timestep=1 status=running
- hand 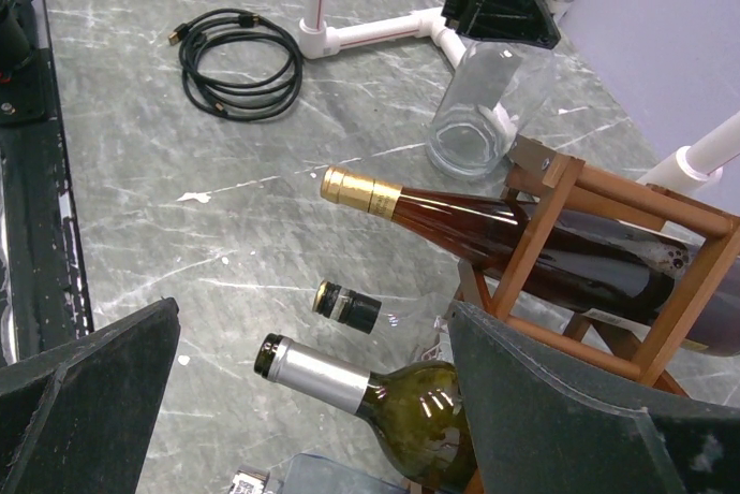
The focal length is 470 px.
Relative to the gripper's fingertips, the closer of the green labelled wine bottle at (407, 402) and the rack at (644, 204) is the green labelled wine bottle.
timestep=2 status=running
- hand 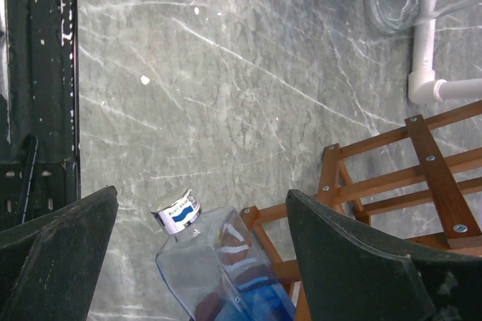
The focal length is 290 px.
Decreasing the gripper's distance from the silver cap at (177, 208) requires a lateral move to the left.
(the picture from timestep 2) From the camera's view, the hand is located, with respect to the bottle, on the left.
